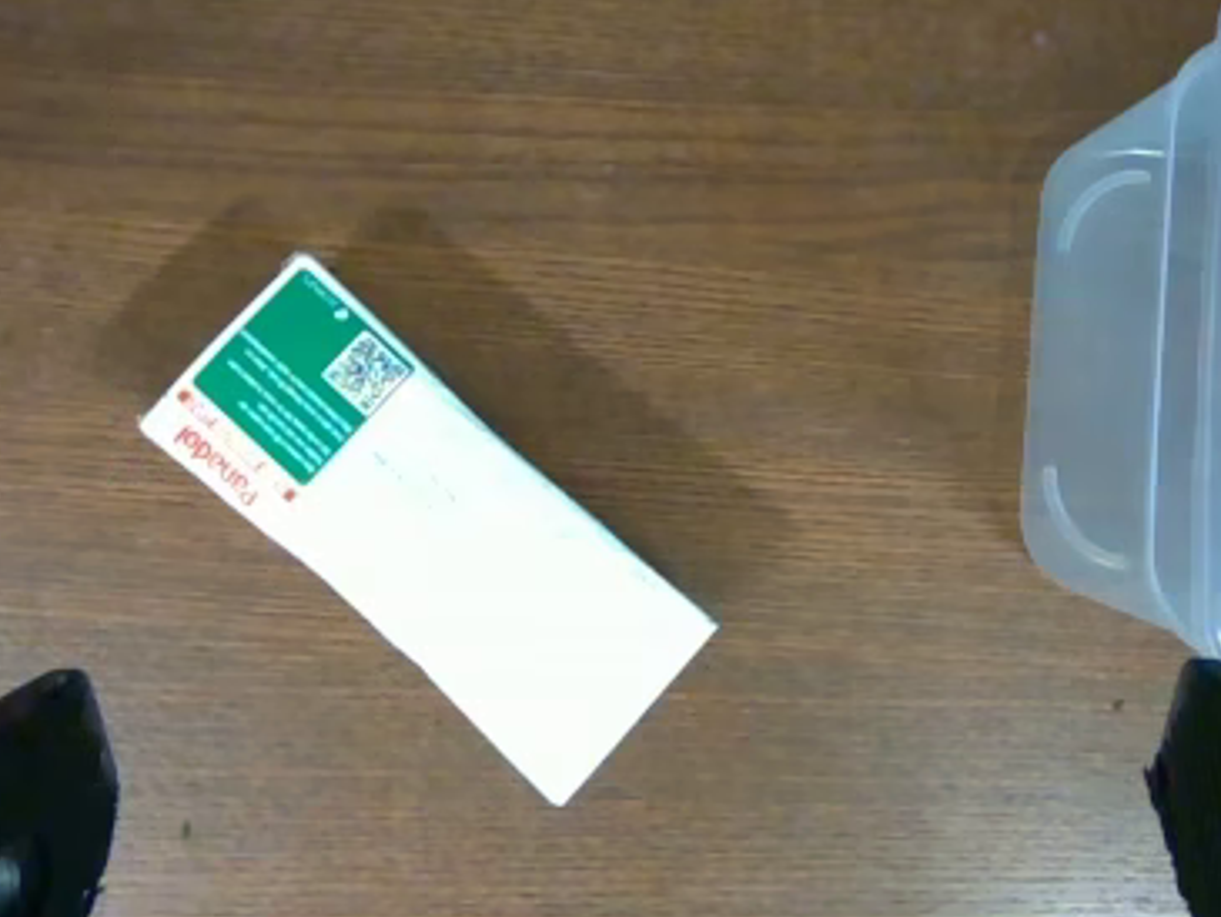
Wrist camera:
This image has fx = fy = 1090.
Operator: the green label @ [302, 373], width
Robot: 3.3 cm
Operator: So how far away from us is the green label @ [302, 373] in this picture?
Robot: 22.9 cm
